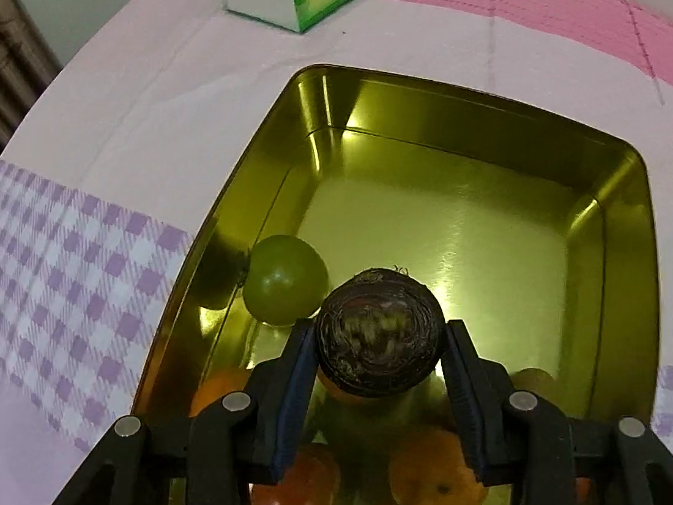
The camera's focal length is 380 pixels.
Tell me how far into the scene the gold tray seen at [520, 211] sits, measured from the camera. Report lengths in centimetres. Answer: That's 18.8 centimetres.
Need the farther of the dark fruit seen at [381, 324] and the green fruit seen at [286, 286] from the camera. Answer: The green fruit sits farther back.
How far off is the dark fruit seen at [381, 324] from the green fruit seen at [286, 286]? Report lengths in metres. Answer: That's roughly 0.054 metres.
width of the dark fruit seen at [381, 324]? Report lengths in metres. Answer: My estimate is 0.037 metres.
